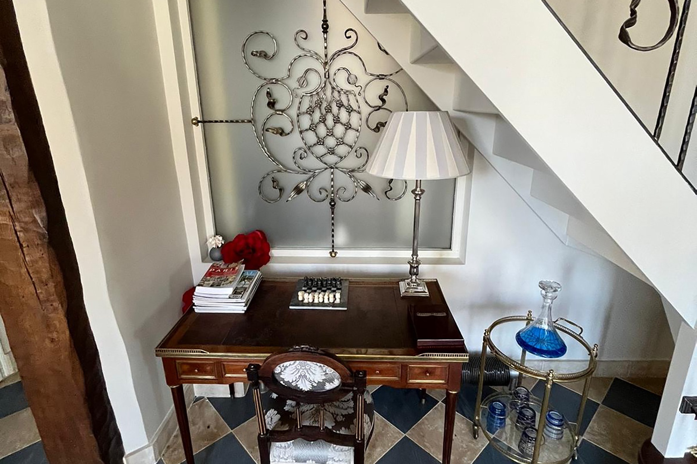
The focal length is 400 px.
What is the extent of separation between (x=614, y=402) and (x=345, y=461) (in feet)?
5.23

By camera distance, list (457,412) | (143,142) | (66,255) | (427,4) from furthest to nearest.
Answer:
(457,412), (143,142), (66,255), (427,4)

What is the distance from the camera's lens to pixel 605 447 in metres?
1.84

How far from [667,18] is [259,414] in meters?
2.21

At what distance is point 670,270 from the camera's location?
1.20 metres

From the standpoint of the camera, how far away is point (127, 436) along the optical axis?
167cm

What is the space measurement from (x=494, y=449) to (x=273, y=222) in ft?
5.05

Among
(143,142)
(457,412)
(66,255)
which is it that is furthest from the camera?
(457,412)

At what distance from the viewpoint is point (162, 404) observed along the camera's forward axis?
1860 millimetres

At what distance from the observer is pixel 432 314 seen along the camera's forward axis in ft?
5.19

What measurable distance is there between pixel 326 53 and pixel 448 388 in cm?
156

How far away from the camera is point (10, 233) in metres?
1.23

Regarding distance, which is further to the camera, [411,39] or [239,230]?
[239,230]

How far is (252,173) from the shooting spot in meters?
2.09

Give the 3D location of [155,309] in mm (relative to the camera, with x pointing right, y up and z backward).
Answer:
(-859, -346, -1789)

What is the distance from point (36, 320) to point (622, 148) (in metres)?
1.86

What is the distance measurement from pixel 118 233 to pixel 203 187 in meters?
0.63

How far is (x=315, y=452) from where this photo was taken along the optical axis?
1.37 metres

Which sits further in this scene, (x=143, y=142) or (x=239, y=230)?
(x=239, y=230)

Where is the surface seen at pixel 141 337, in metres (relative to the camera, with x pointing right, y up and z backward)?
(-0.86, -0.44, -1.68)

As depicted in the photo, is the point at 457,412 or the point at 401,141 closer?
the point at 401,141

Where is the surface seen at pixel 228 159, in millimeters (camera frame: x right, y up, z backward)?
(-620, 375, -2076)

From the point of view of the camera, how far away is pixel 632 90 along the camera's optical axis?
1729 mm
